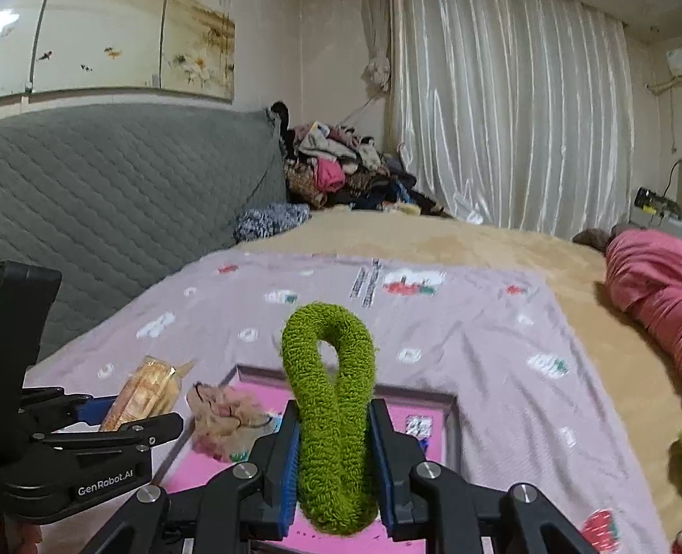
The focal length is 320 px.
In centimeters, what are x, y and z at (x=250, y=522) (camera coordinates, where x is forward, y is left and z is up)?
(5.3, 2.0, -5.3)

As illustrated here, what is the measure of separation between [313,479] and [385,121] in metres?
2.70

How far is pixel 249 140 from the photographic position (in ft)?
4.59

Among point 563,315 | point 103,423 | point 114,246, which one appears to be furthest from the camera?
point 114,246

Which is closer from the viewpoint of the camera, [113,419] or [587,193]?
[113,419]

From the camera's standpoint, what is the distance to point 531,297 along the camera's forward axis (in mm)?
660

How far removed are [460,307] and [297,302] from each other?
12.97 inches

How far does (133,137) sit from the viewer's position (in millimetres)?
767

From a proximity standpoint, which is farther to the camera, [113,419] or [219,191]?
[219,191]

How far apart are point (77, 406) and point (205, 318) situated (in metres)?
0.45

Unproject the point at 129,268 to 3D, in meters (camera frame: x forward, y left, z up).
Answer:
(0.750, 0.583, 0.045)

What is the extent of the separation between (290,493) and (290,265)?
0.79 meters

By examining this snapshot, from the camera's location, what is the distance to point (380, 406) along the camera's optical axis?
10.2 cm

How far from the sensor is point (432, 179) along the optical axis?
229.2 cm

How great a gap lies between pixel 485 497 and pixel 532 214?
2731mm

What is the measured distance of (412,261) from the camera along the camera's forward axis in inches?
36.15

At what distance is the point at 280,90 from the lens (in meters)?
2.09

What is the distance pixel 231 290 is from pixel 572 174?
2.72 meters

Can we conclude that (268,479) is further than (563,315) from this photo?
No

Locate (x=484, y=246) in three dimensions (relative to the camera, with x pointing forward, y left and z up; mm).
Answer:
(1080, -518, 123)

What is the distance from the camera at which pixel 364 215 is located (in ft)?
4.99

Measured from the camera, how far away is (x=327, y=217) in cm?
150.7

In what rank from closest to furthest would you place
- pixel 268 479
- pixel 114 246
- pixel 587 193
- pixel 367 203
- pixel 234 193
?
pixel 268 479
pixel 114 246
pixel 234 193
pixel 367 203
pixel 587 193
